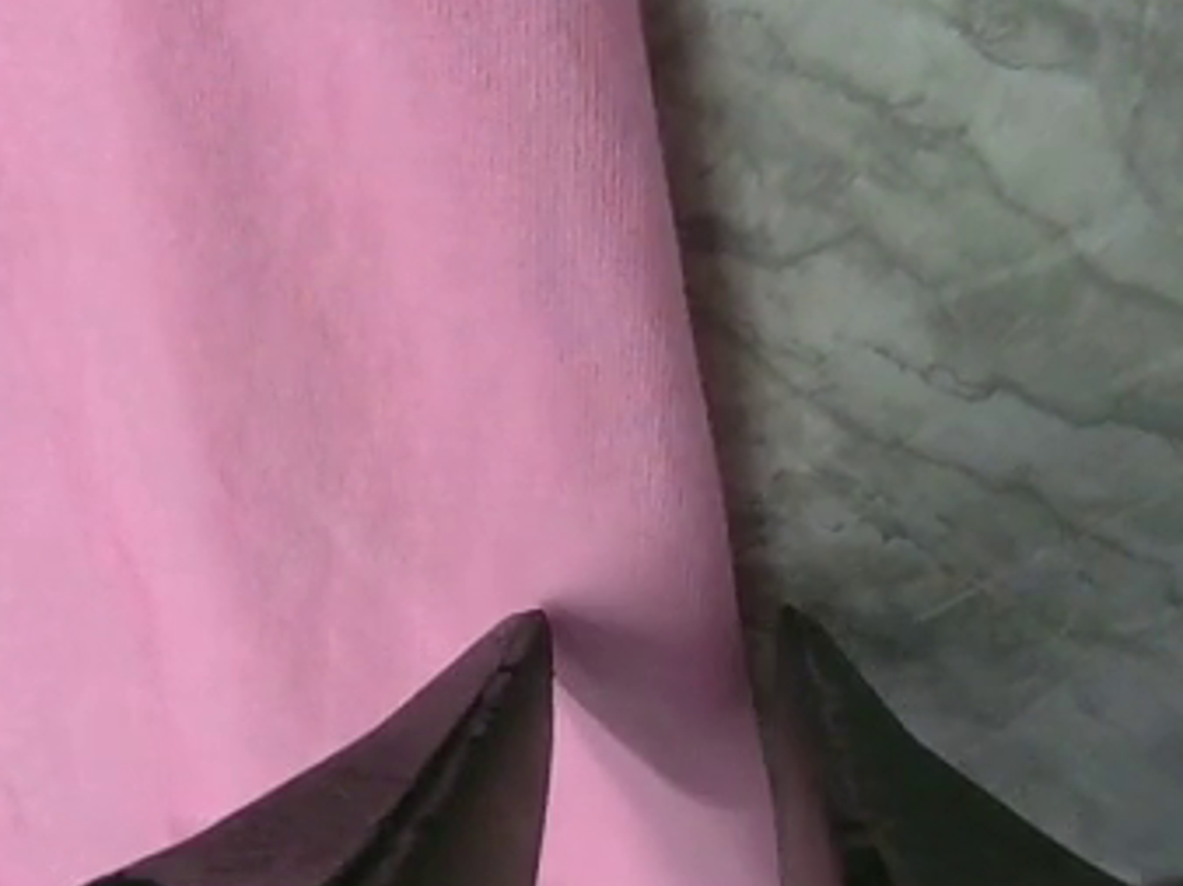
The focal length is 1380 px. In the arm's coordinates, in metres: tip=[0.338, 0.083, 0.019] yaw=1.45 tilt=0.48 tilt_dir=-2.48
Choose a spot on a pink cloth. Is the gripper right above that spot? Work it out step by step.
Pink cloth: at (124, 309)
Spot straight below the gripper: (657, 647)
Error right in the image ≈ -0.059 m
Error up in the image ≈ 0.032 m
Image right, in the arm's axes = (cos(yaw), sin(yaw)) = (cos(1.45), sin(1.45)) = (0.121, 0.993)
Image up, in the arm's axes = (-sin(yaw), cos(yaw)) = (-0.993, 0.121)
Move = error right * image right + error up * image up = -0.059 * (0.121, 0.993) + 0.032 * (-0.993, 0.121) = (-0.039, -0.055) m
Goal = tip + move = (0.338, 0.083) + (-0.039, -0.055) = (0.299, 0.028) m
Length of the move = sqrt((-0.039)^2 + (-0.055)^2) = 0.067 m
Lined up (within 0.02 m)? 0.067 >= 0.02, so no
